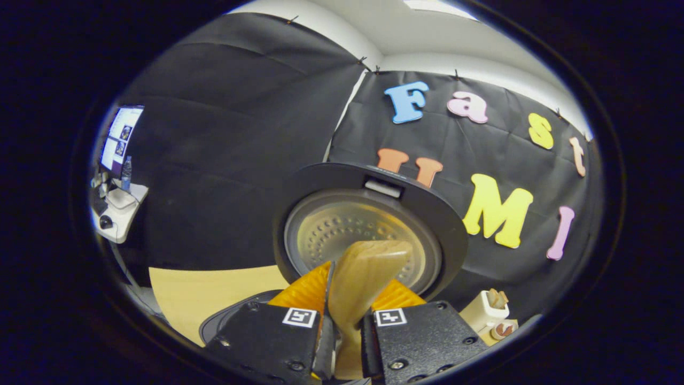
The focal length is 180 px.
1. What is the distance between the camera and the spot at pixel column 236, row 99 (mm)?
It's roughly 633mm from the lens.
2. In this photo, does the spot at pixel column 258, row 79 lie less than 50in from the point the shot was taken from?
yep
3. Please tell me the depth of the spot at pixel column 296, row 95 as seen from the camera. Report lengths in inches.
Around 32.8in.
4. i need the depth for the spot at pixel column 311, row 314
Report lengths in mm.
About 63mm from the camera.
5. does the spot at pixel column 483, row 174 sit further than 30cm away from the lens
yep
